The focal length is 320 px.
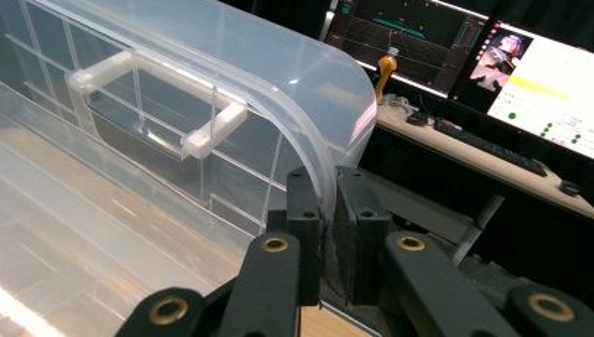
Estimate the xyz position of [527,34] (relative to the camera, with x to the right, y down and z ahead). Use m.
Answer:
(0.877, -0.510, 1.201)

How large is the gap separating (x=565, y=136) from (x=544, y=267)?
0.975 m

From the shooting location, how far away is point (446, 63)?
4.382 feet

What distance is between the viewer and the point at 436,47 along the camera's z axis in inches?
52.21

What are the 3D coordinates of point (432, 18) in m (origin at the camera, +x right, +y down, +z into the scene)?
(0.554, -0.614, 1.296)

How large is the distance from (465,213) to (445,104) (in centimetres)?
63.4

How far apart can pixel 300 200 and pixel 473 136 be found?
4.739ft

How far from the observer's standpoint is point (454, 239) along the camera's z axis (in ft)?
5.023

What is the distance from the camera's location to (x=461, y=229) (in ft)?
4.919

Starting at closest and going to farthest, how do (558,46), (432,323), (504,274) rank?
(432,323), (558,46), (504,274)

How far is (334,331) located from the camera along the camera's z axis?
0.380 m

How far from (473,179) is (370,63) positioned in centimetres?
73.5

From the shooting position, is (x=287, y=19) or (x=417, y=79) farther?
(x=287, y=19)

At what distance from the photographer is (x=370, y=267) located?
0.078 meters

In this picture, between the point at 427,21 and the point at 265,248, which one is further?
the point at 427,21

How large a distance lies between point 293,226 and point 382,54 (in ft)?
4.849

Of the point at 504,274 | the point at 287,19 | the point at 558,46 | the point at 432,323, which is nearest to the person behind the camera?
the point at 432,323

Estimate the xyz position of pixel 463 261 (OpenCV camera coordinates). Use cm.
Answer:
(99.1, 55.5, 188.2)

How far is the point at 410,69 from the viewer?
1.390 meters

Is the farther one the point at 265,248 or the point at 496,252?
the point at 496,252

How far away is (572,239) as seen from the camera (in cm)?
173.6

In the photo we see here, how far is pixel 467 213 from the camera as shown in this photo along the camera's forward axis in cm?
168.1

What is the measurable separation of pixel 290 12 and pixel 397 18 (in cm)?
59.5
